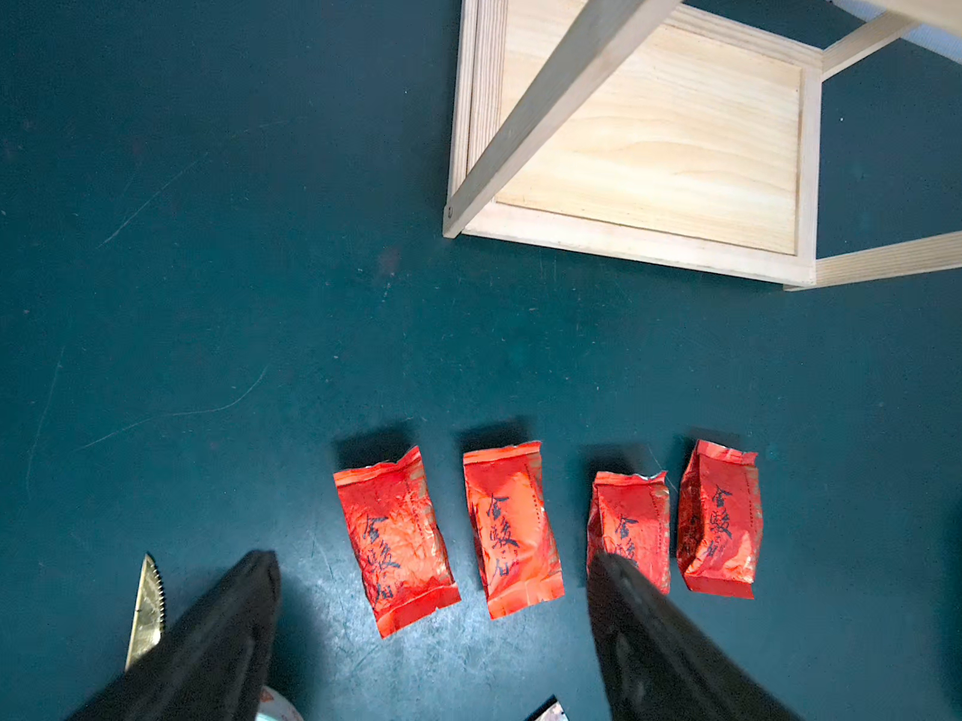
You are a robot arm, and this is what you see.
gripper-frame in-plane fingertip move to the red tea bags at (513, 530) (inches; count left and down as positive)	(-2.0, 5.0)
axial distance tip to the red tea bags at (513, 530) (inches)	4.7
